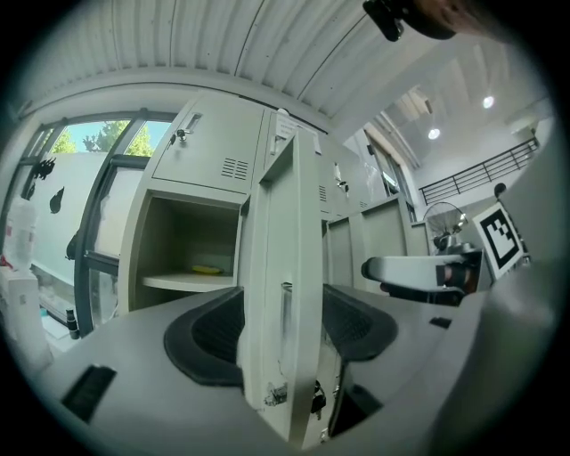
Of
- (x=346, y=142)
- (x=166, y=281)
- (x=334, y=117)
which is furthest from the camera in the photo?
(x=346, y=142)

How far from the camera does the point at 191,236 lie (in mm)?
551

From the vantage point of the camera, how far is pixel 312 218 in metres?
0.097

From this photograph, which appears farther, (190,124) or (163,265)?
(163,265)

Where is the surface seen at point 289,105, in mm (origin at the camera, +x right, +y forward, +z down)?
(48, 1114, -1234)

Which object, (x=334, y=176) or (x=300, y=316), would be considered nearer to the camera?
(x=300, y=316)

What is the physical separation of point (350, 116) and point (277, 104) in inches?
31.51

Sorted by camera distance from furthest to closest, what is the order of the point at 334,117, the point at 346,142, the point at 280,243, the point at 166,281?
the point at 346,142, the point at 334,117, the point at 166,281, the point at 280,243

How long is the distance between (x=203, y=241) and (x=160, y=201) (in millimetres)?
312

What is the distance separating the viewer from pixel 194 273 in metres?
0.434

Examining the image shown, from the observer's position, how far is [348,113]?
1165mm

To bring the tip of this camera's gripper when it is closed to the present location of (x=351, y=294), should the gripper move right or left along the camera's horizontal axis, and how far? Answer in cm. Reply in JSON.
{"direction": "right", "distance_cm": 3.1}

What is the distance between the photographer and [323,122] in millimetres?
1308

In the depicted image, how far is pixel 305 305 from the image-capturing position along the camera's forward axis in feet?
0.260

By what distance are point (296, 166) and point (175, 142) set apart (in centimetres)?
41.0

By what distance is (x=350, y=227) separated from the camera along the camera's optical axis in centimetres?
36.2

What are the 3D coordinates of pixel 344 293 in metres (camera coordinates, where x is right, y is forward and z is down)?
(0.035, 0.070, 0.040)

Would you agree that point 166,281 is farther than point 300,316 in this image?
Yes

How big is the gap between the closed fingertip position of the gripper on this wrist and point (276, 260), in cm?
3.2

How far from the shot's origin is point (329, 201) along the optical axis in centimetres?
48.4

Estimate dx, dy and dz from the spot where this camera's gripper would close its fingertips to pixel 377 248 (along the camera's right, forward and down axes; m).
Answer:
(0.213, 0.171, 0.004)

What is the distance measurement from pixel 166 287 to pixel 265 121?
608 mm

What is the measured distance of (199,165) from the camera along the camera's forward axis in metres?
0.305

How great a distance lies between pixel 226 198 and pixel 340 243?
35.4cm

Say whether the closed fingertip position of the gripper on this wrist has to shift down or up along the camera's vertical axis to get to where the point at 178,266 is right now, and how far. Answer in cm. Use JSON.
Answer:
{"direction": "down", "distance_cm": 13.3}

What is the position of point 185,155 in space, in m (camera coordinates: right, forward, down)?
(-0.267, 0.292, -0.189)

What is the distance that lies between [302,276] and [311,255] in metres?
0.016
